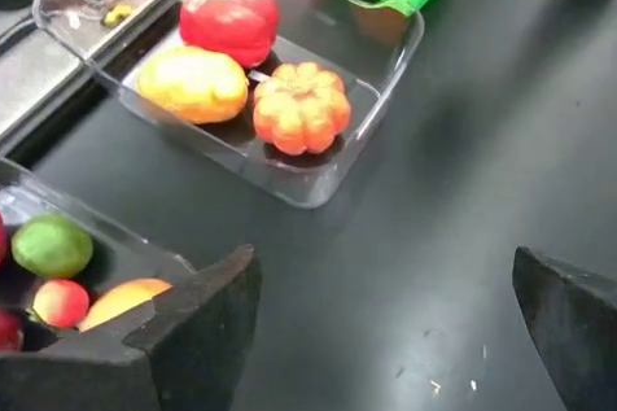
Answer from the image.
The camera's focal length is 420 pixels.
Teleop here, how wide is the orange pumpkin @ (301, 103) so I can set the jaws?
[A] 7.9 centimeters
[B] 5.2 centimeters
A
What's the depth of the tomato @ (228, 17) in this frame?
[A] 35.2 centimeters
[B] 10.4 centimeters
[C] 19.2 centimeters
A
